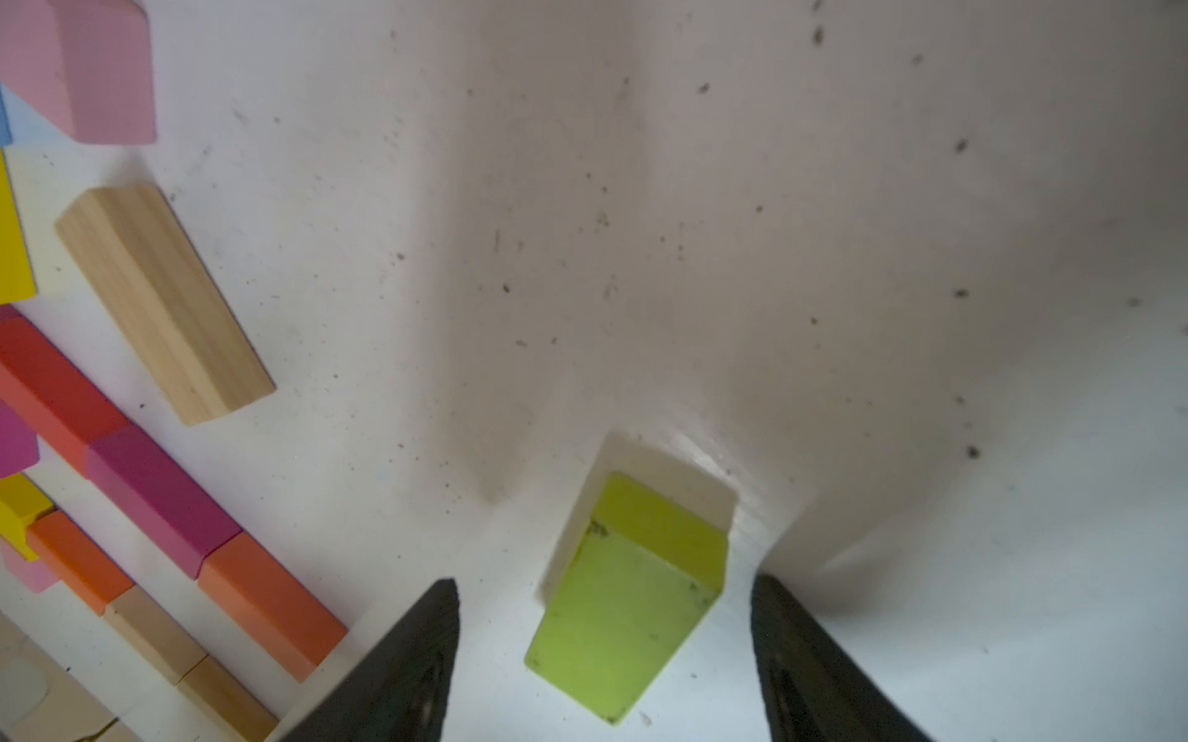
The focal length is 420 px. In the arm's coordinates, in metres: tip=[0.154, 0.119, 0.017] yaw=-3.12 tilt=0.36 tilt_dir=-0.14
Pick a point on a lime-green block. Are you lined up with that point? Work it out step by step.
Lime-green block: at (627, 604)
Going straight down, the gripper lands at: (603, 601)
Offset right in the image ≈ 0.005 m
Offset up in the image ≈ 0.002 m
Image right, in the arm's axes = (cos(yaw), sin(yaw)) = (cos(-3.12), sin(-3.12)) = (-1.000, -0.022)
Image up, in the arm's axes = (-sin(yaw), cos(yaw)) = (0.022, -1.000)
Move = offset right * image right + offset up * image up = 0.005 * (-1.000, -0.022) + 0.002 * (0.022, -1.000) = (-0.005, -0.002) m
Target = tip + move = (0.154, 0.119) + (-0.005, -0.002) = (0.149, 0.117) m
Length of the move = sqrt((-0.005)^2 + (-0.002)^2) = 0.005 m
Lined up (within 0.02 m)? 0.005 < 0.02, so yes
